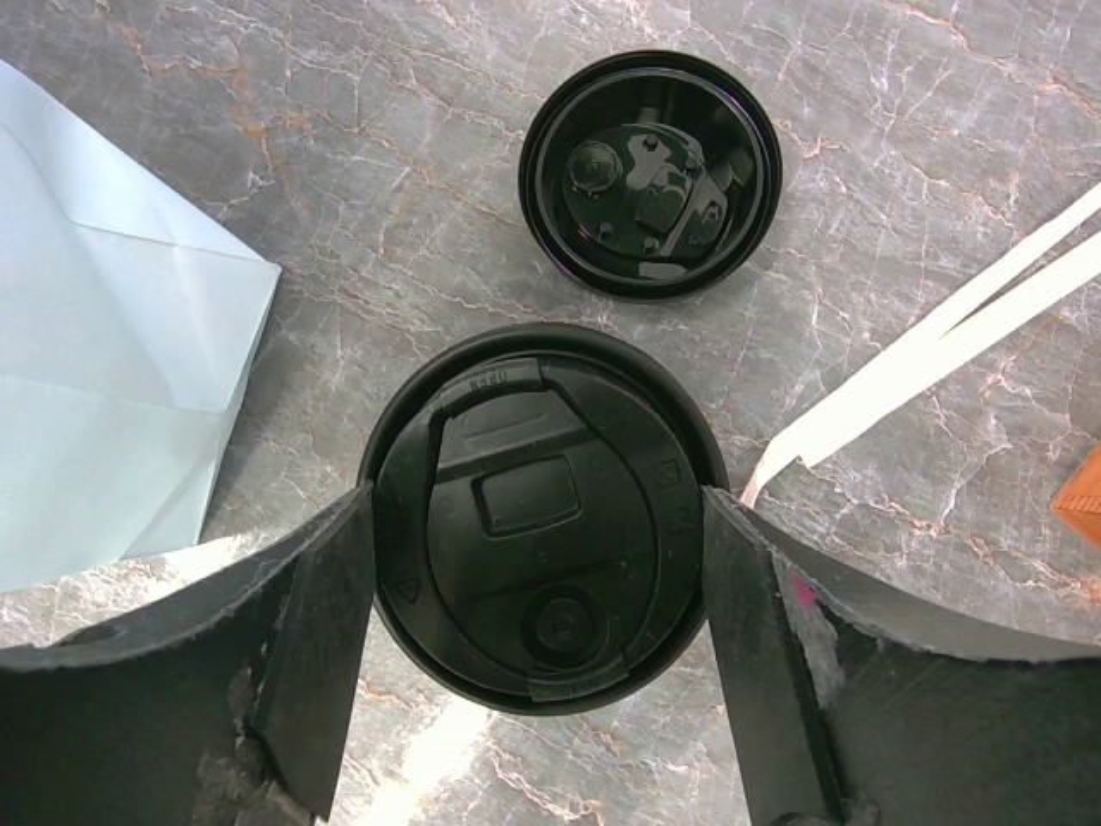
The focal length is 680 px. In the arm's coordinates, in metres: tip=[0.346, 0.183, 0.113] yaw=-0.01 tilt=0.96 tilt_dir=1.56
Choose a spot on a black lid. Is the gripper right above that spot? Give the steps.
Black lid: pixel (541, 463)
Spot straight below the gripper: (538, 508)
Offset right in the picture ≈ 0.001 m
Offset up in the picture ≈ 0.010 m
Picture right, in the arm's axes = (cos(yaw), sin(yaw)) = (cos(-0.01), sin(-0.01)) = (1.000, -0.010)
Picture up, in the arm's axes = (-sin(yaw), cos(yaw)) = (0.010, 1.000)
Move = offset right · picture right + offset up · picture up = 0.001 · (1.000, -0.010) + 0.010 · (0.010, 1.000) = (0.001, 0.010) m
New position = tip + move = (0.346, 0.183) + (0.001, 0.010) = (0.347, 0.193) m
Length of the move = √(0.001² + 0.010²) = 0.010 m
Lined up (within 0.02 m)? 0.010 < 0.02, so yes
